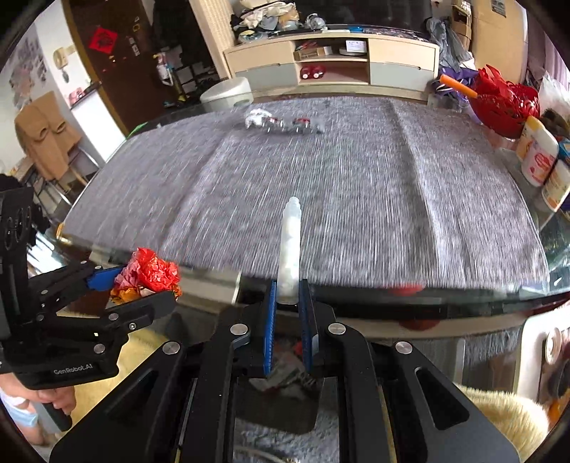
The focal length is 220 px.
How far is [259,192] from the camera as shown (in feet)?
0.869

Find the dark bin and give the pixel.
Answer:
(278, 402)

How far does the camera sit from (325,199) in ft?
0.778

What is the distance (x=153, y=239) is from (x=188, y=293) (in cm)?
10.5

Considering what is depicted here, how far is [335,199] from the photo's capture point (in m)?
0.235

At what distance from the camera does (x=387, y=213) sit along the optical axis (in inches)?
8.37

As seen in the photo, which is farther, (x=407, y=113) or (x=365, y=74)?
(x=365, y=74)

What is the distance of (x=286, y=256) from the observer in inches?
5.05

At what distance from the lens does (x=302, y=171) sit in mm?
272

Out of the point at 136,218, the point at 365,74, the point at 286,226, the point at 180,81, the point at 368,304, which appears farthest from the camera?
the point at 180,81

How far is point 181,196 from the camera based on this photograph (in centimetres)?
29.5

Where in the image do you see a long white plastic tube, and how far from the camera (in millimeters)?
[290, 246], 133 millimeters

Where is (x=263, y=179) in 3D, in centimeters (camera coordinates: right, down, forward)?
(-2.8, -7.2, 27.8)

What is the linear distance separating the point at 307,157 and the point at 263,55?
1.424 meters

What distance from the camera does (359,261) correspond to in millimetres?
190

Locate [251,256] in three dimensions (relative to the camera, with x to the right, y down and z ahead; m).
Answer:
(-0.033, 0.022, 0.216)

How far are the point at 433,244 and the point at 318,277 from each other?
0.119 metres

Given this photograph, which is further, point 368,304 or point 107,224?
point 107,224

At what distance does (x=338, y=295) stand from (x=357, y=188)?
12.7cm
